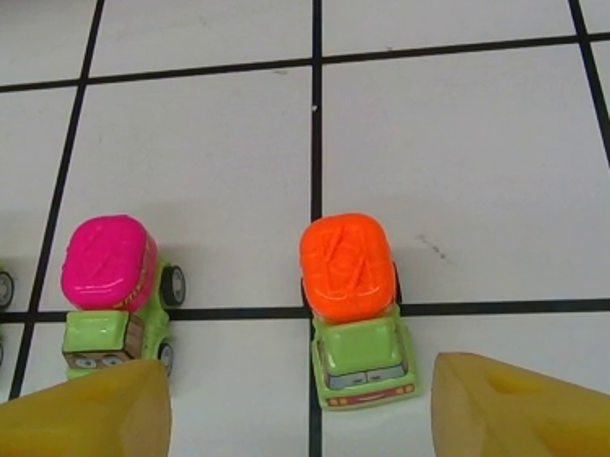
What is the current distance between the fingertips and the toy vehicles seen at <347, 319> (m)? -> 0.082 m from the fingertips.
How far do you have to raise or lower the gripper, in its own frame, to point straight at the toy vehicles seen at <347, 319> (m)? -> Move 0.045 m down.
